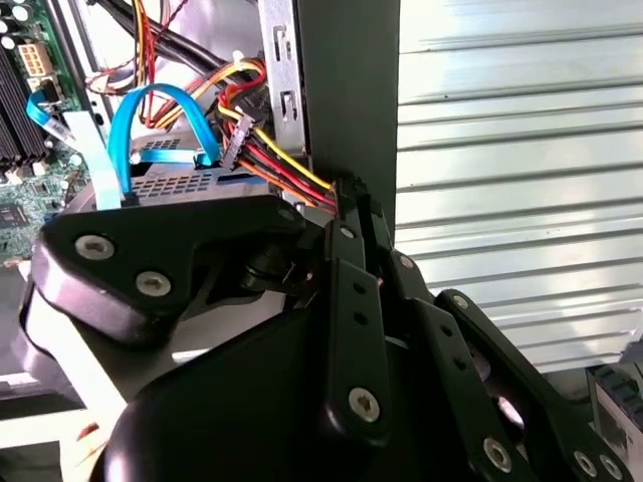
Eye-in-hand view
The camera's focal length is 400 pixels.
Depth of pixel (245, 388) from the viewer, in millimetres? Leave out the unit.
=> 67
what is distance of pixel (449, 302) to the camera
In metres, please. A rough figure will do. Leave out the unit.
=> 0.12
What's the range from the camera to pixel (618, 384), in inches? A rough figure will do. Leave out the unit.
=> 24
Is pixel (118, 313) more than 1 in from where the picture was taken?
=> yes
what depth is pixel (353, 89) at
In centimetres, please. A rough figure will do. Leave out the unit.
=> 15
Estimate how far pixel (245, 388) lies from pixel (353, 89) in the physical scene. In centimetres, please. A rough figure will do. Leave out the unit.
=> 12
